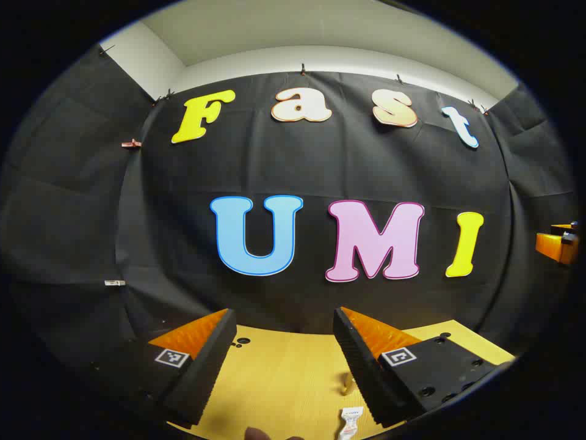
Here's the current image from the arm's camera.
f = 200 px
Operator: Which one is more in the foreground, the surface at (x=298, y=371) or the surface at (x=179, y=151)?
Robot: the surface at (x=298, y=371)
Operator: Depth check: is the surface at (x=209, y=120) in front of the surface at (x=428, y=128) from the camera's point of view? Yes or no?
Robot: no
Operator: Checking: how far is the booth wall @ (x=321, y=165) from my camera right now (cm)? Round it.
Robot: 64 cm
Operator: How far apart, point to point, are the surface at (x=328, y=363) and the surface at (x=405, y=219) (cm)? Round it.
Robot: 61 cm
Operator: Please estimate how far the surface at (x=321, y=275) lies from the booth wall @ (x=321, y=165). Give it in cm. Round it.
Robot: 43 cm
Operator: Tell me the distance between the surface at (x=209, y=120) and the surface at (x=179, y=151). Give it in cm. Round it.
Robot: 21 cm
